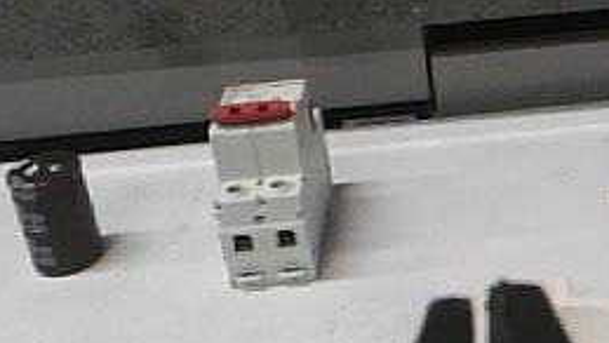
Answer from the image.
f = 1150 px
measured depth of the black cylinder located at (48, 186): 48.5 cm.
